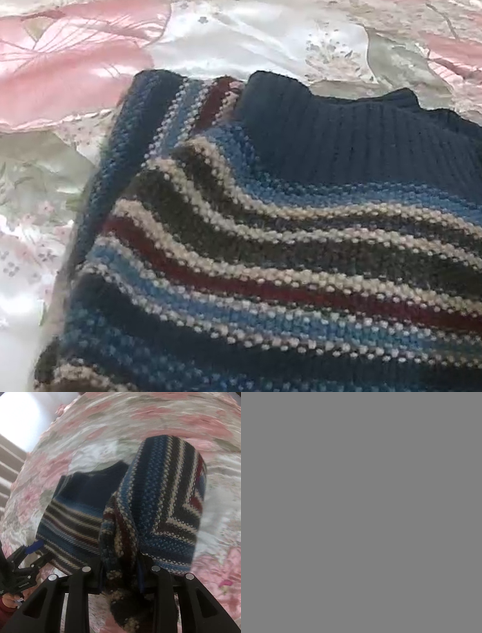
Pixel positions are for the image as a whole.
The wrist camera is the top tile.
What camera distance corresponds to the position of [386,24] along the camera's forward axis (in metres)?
0.401

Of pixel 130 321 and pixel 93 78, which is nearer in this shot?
pixel 130 321

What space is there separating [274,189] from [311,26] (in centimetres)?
19.9

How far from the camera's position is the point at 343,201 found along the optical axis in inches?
7.75

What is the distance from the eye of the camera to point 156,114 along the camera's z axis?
23.6cm

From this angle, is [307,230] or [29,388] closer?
[29,388]

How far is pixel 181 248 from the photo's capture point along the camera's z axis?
0.556 feet

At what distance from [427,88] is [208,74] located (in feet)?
0.609

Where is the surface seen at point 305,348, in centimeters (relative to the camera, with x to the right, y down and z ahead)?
(2.3, 5.6, 14.9)

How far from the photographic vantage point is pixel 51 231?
19.1cm

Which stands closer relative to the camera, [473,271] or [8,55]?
[473,271]

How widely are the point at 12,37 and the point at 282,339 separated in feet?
0.962

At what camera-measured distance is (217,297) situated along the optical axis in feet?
0.516

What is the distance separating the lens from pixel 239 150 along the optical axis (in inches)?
7.94

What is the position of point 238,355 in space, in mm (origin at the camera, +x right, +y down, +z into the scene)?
(-2, 57, 145)

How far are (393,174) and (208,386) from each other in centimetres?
13.9

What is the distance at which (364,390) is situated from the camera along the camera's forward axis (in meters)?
0.141
